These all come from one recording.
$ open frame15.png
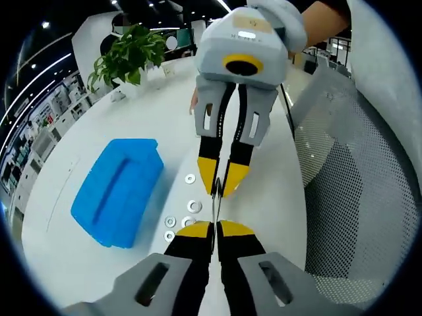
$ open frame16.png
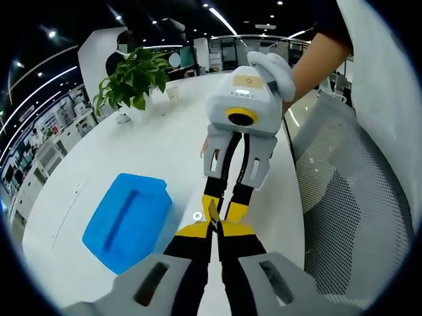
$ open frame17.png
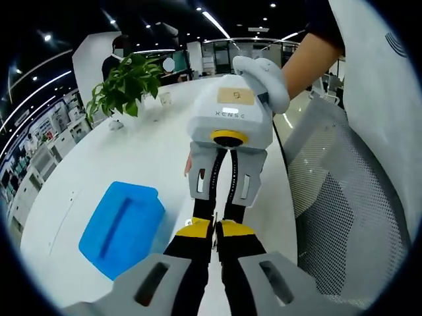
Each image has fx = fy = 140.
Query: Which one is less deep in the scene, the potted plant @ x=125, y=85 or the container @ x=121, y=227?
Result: Measured from the camera, the closer of the potted plant @ x=125, y=85 and the container @ x=121, y=227 is the container.
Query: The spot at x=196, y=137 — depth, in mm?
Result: In this image, the depth of the spot at x=196, y=137 is roughly 111 mm.
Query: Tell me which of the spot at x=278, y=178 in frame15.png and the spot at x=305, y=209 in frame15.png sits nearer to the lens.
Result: Weighing the spot at x=278, y=178 in frame15.png against the spot at x=305, y=209 in frame15.png for camera distance, the nearer is the spot at x=305, y=209 in frame15.png.
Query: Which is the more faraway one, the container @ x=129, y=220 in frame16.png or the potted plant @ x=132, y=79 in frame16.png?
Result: For the container @ x=129, y=220 in frame16.png versus the potted plant @ x=132, y=79 in frame16.png, the deeper object is the potted plant.
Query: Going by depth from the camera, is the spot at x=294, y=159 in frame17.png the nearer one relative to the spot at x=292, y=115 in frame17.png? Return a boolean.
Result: true
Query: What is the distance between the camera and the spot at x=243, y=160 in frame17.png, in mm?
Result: The estimated depth of the spot at x=243, y=160 in frame17.png from the camera is 143 mm.
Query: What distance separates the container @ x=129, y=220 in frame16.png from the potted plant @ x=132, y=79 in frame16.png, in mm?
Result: From the container @ x=129, y=220 in frame16.png to the potted plant @ x=132, y=79 in frame16.png it is 464 mm.
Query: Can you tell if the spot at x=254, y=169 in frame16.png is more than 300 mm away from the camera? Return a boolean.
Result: false
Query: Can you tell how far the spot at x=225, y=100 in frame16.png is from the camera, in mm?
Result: The range from the camera to the spot at x=225, y=100 in frame16.png is 102 mm.
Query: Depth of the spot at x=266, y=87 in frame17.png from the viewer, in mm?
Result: The spot at x=266, y=87 in frame17.png has a depth from the camera of 88 mm.
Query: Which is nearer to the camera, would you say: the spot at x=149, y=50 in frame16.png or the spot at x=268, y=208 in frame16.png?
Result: From the camera's viewpoint, the closer of the spot at x=149, y=50 in frame16.png and the spot at x=268, y=208 in frame16.png is the spot at x=268, y=208 in frame16.png.
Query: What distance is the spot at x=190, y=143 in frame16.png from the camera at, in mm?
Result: The estimated depth of the spot at x=190, y=143 in frame16.png from the camera is 372 mm.
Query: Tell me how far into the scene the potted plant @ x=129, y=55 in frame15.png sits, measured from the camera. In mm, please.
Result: Measured from the camera, the potted plant @ x=129, y=55 in frame15.png is 319 mm away.
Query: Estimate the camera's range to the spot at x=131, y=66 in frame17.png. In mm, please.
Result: From where the picture was taken, the spot at x=131, y=66 in frame17.png is about 427 mm away.
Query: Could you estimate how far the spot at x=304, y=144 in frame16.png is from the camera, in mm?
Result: The spot at x=304, y=144 in frame16.png appears at a camera distance of 281 mm.
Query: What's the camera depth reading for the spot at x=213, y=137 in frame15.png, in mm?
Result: The camera's distance to the spot at x=213, y=137 in frame15.png comes out to 138 mm.
